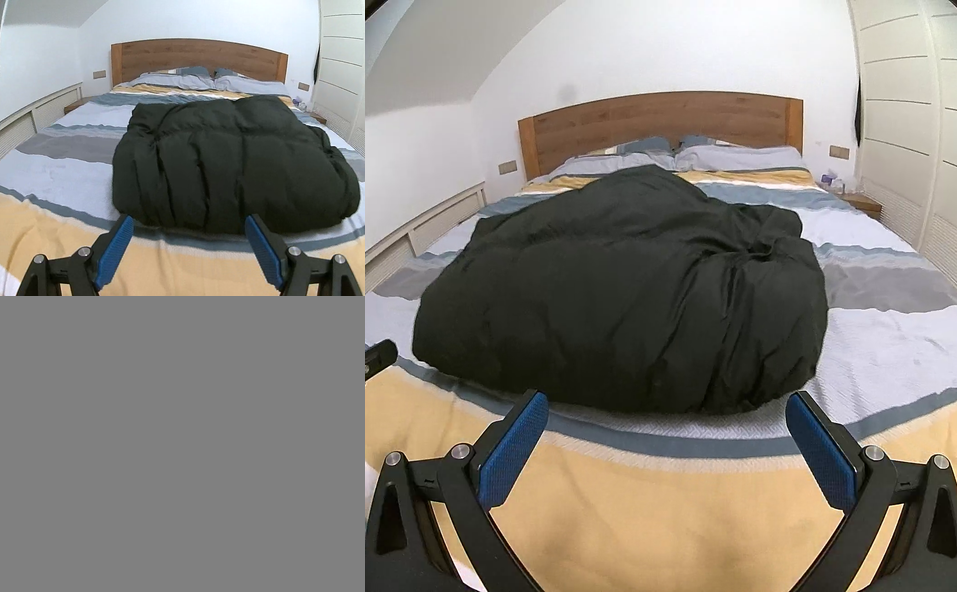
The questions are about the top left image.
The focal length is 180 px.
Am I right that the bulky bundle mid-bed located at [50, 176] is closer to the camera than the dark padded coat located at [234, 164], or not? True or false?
False
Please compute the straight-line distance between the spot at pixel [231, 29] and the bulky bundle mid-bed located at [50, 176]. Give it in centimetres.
Approximately 183.9 centimetres
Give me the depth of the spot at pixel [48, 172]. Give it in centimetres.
Approximately 38.5 centimetres
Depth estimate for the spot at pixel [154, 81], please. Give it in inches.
Approximately 56.9 inches
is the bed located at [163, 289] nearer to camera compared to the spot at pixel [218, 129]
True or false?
True
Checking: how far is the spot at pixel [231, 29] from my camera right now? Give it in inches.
Approximately 55.3 inches
